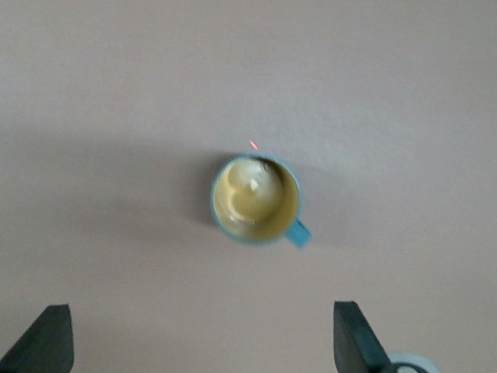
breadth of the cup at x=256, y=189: 10 cm
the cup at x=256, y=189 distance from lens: 49 cm
